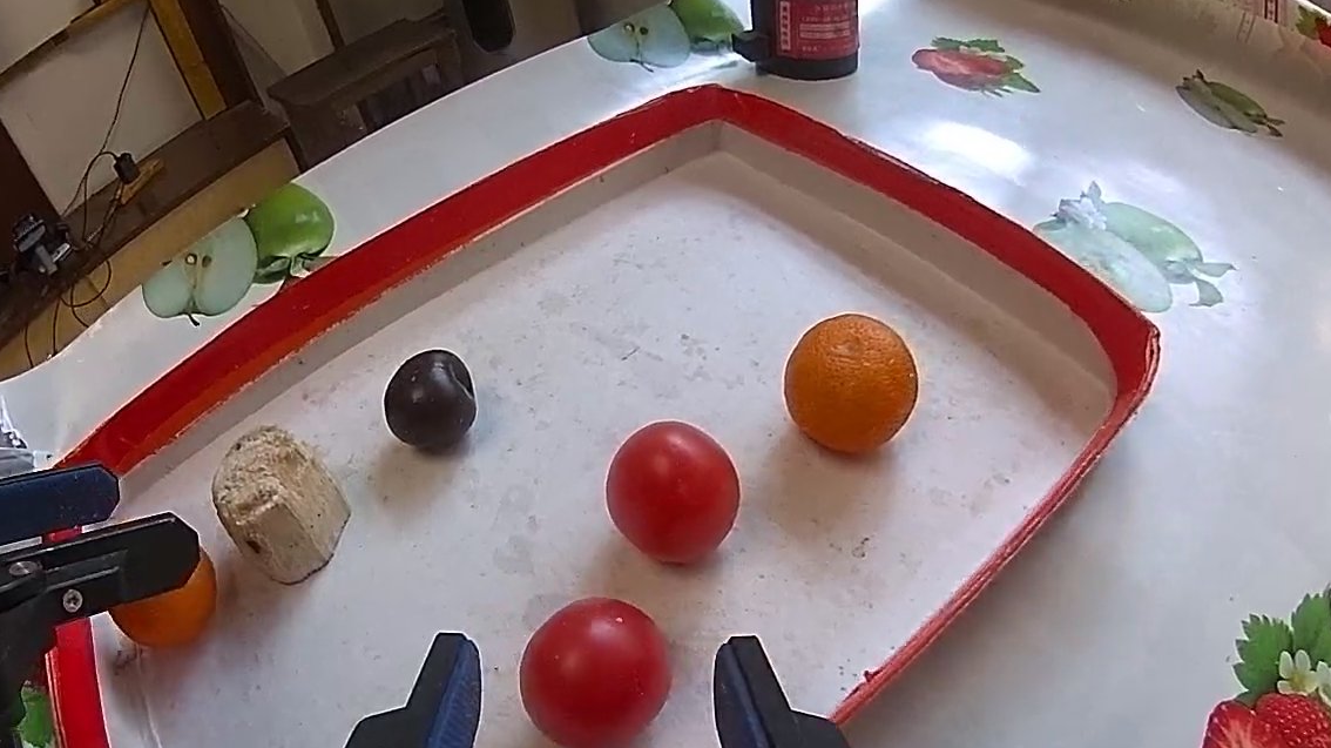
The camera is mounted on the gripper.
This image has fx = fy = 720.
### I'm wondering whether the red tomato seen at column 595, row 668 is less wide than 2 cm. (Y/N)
N.

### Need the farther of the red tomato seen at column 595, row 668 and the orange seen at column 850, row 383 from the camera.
orange

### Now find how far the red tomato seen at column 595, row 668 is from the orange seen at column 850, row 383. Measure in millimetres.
90

